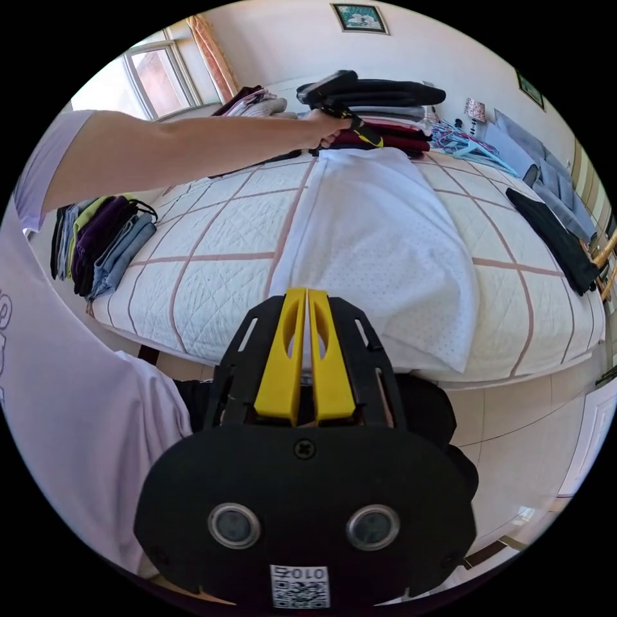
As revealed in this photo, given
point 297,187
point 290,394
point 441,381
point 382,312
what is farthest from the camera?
point 297,187

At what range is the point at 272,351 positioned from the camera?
0.262 ft

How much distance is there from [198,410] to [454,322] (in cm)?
38.0

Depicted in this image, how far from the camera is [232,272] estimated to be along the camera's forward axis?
0.264 meters

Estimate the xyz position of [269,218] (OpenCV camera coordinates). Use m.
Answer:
(-0.071, -0.179, 0.303)

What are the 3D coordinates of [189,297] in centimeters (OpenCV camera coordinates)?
(-20.6, -3.1, 27.3)

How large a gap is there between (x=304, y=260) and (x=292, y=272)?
0.022 meters

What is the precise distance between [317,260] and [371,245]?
7.5 cm

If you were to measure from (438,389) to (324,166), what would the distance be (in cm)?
51.0

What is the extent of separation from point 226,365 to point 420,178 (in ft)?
1.538

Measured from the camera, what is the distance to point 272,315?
0.098 m

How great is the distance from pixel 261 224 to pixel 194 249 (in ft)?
0.513

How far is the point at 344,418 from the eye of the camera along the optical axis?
6.0cm

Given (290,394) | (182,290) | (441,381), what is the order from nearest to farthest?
(290,394) < (441,381) < (182,290)

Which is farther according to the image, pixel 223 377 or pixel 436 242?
pixel 436 242

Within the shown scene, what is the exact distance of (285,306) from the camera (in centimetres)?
10.4

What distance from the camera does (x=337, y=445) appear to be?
0.045m

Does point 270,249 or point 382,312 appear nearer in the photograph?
point 382,312

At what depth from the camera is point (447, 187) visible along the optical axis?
28.2 centimetres

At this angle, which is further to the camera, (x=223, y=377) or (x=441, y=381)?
(x=441, y=381)

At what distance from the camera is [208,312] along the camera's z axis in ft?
0.849

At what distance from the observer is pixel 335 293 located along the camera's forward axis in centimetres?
19.6

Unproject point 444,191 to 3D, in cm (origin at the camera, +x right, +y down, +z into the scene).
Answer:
(30.7, -27.8, 27.6)
